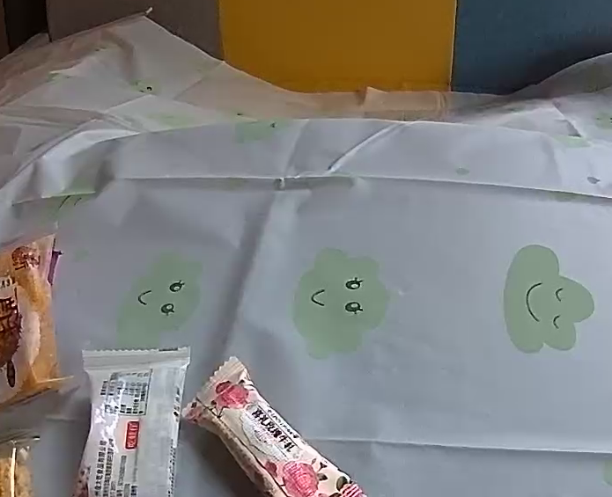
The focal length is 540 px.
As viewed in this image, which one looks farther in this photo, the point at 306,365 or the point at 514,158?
the point at 514,158

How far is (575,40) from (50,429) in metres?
0.819

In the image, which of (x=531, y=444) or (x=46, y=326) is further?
(x=46, y=326)

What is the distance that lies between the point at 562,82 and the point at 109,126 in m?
0.604

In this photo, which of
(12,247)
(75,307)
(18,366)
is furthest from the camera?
(75,307)

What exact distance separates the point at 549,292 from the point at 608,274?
38mm

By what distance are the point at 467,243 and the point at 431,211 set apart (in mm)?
31

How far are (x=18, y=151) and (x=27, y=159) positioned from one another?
5.2cm

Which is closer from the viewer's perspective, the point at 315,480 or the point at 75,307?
the point at 315,480

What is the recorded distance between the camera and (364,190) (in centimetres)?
31.2

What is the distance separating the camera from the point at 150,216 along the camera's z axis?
12.70 inches

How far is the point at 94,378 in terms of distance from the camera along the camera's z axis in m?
0.219

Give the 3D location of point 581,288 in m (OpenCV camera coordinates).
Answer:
(0.133, 0.014, 0.240)

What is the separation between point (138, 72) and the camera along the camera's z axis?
2.281 ft

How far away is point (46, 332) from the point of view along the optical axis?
0.758 feet

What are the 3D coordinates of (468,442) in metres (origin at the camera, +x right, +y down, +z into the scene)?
(0.062, 0.073, 0.189)

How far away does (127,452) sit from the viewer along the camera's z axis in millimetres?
194

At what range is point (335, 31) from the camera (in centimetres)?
82.0

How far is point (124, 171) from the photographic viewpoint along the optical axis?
0.355m

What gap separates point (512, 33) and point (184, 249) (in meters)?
0.667

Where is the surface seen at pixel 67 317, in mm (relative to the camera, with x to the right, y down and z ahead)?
(-130, 29, 273)

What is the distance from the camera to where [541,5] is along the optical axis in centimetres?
70.8

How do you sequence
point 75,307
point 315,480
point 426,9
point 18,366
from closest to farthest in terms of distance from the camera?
point 315,480
point 18,366
point 75,307
point 426,9
